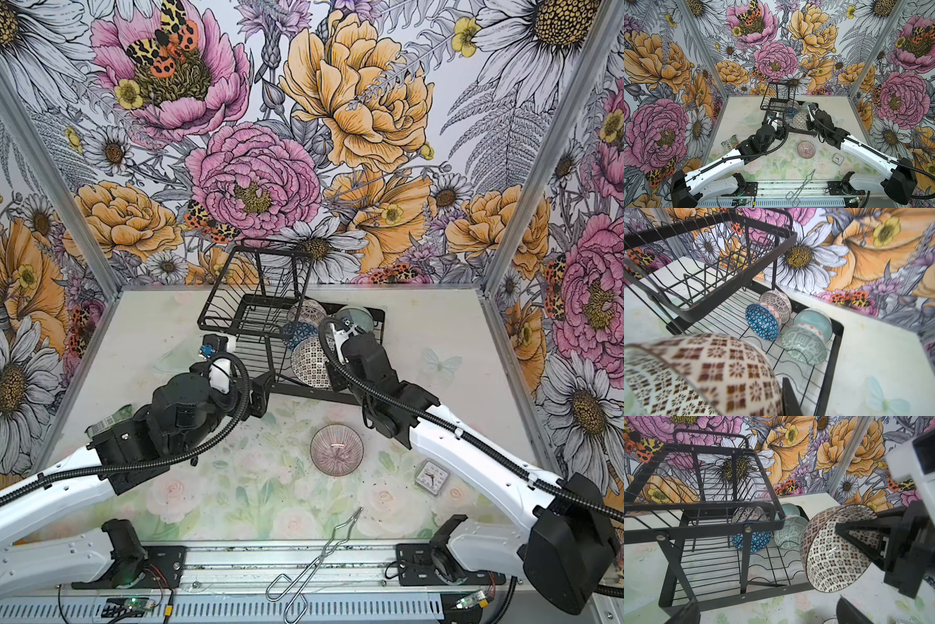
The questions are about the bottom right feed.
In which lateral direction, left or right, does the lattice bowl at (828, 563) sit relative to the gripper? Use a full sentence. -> Aligning the TCP with the lattice bowl at (828, 563) requires a shift to the right.
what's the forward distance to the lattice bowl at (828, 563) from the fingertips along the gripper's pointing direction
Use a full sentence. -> The along-axis distance from the fingertips to the lattice bowl at (828, 563) works out to 11.8 cm.
